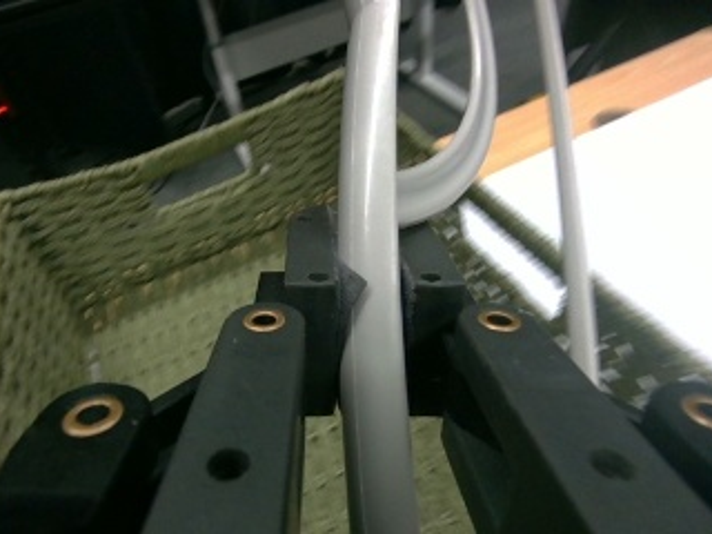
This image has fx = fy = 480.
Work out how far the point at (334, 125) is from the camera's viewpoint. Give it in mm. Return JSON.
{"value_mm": 383}

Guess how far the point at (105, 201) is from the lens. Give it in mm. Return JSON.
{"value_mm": 336}

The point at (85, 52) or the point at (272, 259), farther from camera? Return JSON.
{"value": "point at (85, 52)"}

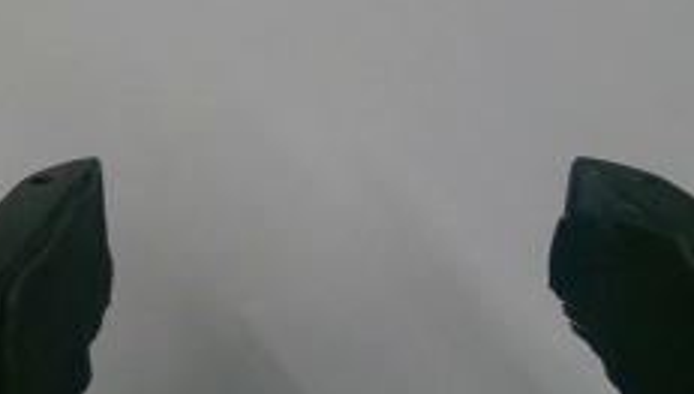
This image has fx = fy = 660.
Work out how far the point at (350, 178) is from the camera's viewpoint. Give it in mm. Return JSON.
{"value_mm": 171}

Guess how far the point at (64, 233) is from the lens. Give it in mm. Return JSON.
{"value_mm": 75}

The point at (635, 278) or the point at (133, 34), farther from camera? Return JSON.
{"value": "point at (133, 34)"}

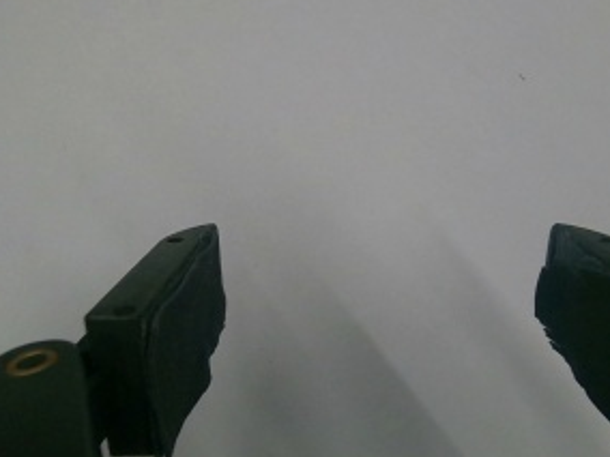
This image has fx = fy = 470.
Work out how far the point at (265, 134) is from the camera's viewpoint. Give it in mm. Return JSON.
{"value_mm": 160}

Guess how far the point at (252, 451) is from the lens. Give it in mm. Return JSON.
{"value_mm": 115}

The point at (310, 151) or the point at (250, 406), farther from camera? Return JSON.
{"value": "point at (310, 151)"}

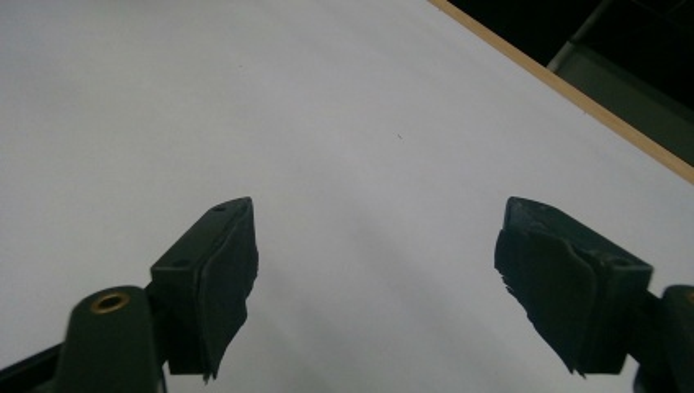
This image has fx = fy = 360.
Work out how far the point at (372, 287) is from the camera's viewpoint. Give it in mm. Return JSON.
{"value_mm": 177}

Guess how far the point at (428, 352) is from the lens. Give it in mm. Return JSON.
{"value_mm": 165}

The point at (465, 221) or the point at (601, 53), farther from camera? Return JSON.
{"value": "point at (601, 53)"}

